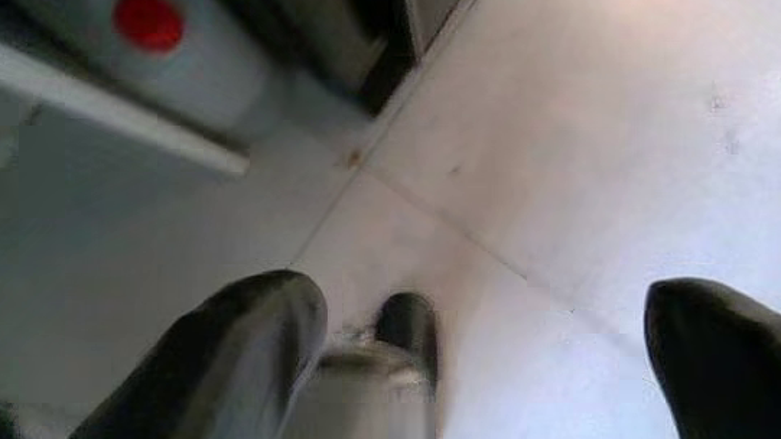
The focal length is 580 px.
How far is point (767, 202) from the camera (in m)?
0.597
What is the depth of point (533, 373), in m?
0.607
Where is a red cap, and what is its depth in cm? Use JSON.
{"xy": [133, 25], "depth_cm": 42.0}
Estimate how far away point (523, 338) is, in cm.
60.9
